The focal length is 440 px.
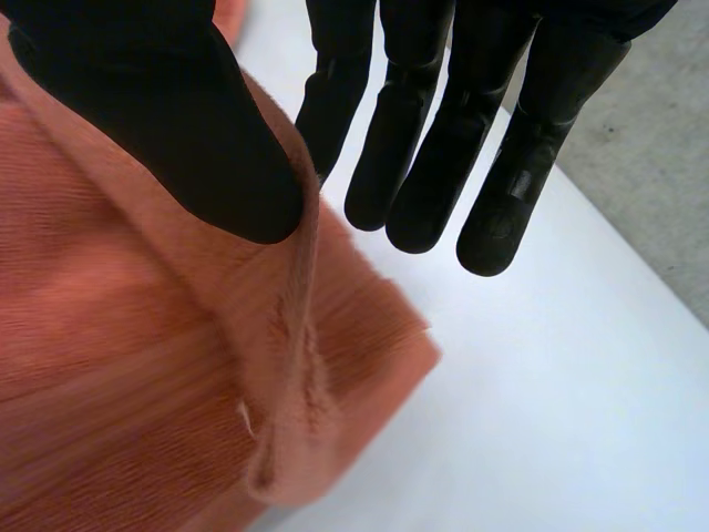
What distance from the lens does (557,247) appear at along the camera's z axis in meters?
0.466

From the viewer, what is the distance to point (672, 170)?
53.7 centimetres

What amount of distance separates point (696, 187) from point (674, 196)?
24 millimetres

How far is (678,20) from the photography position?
498 millimetres

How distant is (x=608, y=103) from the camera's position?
562mm

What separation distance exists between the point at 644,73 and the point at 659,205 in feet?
0.541

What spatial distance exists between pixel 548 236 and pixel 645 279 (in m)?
0.186

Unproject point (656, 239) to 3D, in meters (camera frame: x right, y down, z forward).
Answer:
(0.402, -0.029, 0.568)

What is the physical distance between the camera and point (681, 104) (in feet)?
1.690

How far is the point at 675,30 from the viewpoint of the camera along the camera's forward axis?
0.502 meters

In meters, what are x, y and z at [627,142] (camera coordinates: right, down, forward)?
(0.359, -0.155, 0.560)

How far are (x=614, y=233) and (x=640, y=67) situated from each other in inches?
8.14

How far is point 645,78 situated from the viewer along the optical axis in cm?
53.0

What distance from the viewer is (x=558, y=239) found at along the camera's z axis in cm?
47.8

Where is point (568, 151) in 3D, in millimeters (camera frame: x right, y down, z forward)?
(304, -155, 605)

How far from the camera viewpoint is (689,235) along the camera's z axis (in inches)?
21.44
